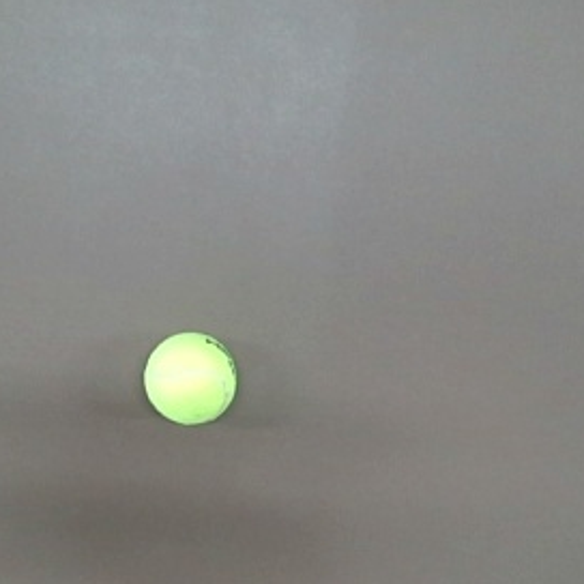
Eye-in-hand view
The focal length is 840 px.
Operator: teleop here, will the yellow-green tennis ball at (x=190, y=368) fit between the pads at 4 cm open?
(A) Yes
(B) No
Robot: (B) No
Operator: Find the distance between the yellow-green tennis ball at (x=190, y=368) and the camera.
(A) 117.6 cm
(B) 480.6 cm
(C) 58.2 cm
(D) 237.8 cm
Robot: (C) 58.2 cm
